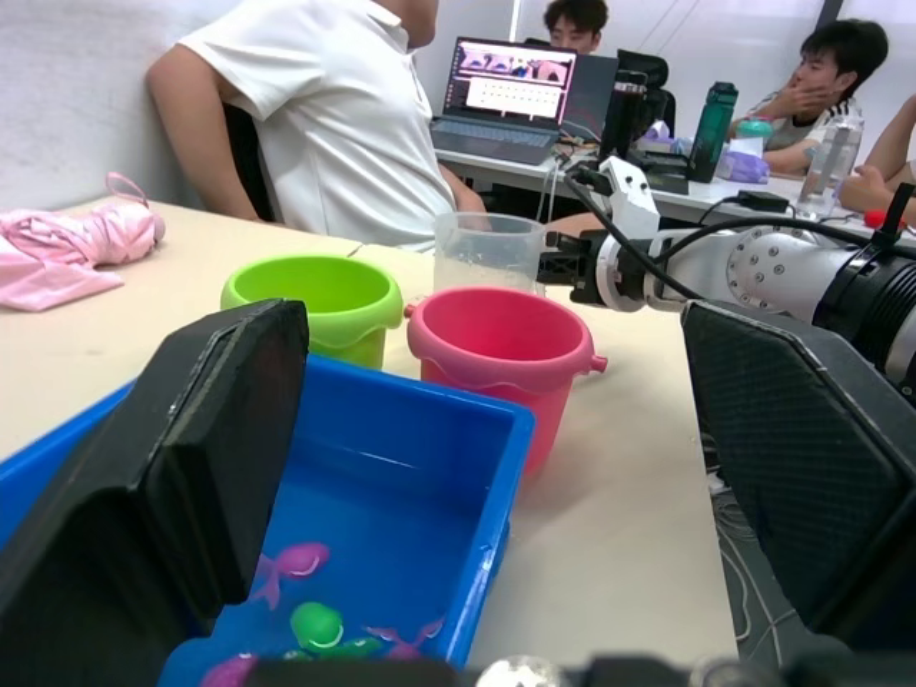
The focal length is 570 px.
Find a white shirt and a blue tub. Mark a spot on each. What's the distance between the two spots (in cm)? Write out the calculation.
White shirt: at (322, 75), depth ≈ 91.0 cm
Blue tub: at (402, 475), depth ≈ 31.8 cm
Difference across the image ≈ 53.5 cm
Depth difference = 91.0 − 31.8 = 59.2 cm
Total distance = √(difference across the image² + depth difference²) = √(53.5² + 59.2²) = 79.8 cm
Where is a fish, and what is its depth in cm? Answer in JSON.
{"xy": [296, 561], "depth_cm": 27.0}
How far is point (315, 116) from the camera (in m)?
0.949
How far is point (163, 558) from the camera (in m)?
0.059
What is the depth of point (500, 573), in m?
0.293
